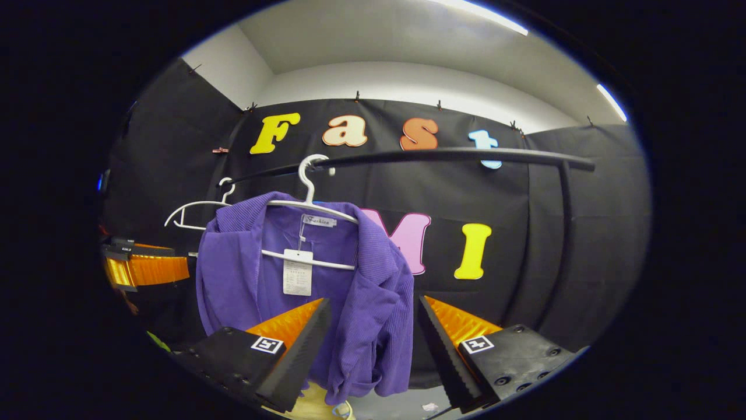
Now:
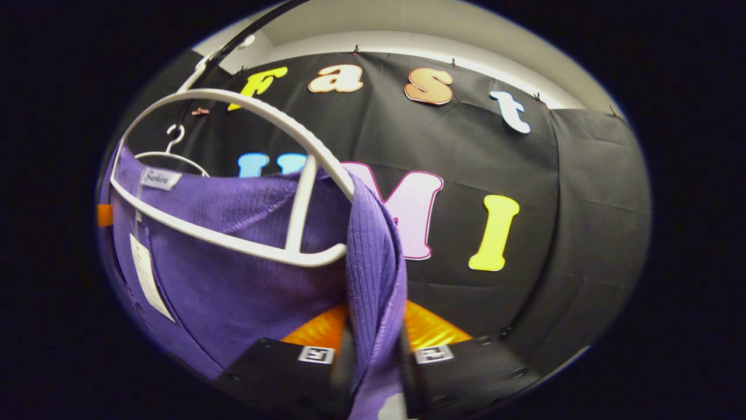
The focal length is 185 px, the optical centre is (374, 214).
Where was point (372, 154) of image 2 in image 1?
[378, 201]
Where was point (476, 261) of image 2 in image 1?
[460, 272]
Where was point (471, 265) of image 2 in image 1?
[456, 276]
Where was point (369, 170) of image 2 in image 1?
[378, 214]
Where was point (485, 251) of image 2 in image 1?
[466, 265]
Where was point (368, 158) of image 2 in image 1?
[376, 205]
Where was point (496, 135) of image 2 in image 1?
[472, 173]
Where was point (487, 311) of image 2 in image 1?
[475, 310]
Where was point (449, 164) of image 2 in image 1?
[435, 204]
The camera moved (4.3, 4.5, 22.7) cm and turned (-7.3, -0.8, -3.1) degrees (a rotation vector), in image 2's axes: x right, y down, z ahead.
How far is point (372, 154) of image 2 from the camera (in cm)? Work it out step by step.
In image 1: (378, 201)
Lens distortion: too large to triangulate
Depth ≈ 54.1 cm
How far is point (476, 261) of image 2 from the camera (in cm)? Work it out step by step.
In image 1: (460, 272)
Lens distortion: too large to triangulate
Depth ≈ 51.1 cm
